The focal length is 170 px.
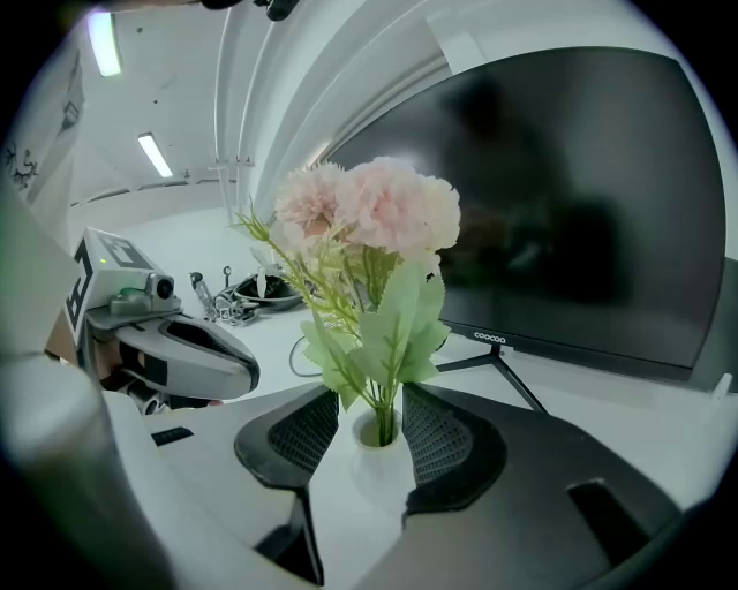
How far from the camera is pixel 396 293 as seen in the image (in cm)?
8.5

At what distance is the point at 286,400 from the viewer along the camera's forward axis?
2.82 inches

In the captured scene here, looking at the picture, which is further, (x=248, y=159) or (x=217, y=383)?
(x=248, y=159)

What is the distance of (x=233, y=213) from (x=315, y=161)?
2.250 m

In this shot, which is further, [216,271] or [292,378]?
[216,271]

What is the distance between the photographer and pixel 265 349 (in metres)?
0.463

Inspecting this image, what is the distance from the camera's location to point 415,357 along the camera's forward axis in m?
0.092

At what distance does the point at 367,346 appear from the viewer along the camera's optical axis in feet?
0.291

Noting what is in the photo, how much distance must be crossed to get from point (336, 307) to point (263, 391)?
34.1 centimetres

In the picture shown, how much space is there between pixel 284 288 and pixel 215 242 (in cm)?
303.9

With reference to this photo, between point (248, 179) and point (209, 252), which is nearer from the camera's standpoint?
point (248, 179)

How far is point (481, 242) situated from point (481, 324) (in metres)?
0.111

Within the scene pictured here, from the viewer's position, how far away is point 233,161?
109.6 cm

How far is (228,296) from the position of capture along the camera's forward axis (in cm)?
78.8

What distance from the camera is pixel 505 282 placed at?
17.8 cm

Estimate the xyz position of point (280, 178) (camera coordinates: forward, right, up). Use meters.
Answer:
(1.406, -0.864, 1.133)

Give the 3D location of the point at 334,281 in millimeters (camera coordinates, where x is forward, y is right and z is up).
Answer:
(95, -19, 7)

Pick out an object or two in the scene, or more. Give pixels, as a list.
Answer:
- small white vase [370, 468]
